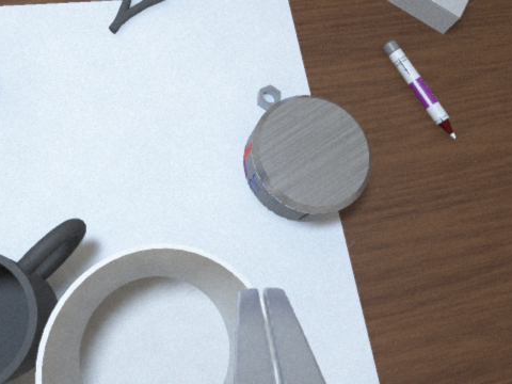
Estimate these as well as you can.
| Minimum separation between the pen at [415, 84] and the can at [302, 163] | 7.6 cm |
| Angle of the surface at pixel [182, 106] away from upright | 90° |
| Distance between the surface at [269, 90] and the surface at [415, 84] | 12.0 cm |
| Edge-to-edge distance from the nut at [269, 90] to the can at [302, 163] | 0.5 cm |
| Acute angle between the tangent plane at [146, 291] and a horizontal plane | 0° |
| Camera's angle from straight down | 20° |
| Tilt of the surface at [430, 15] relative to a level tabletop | 90° |
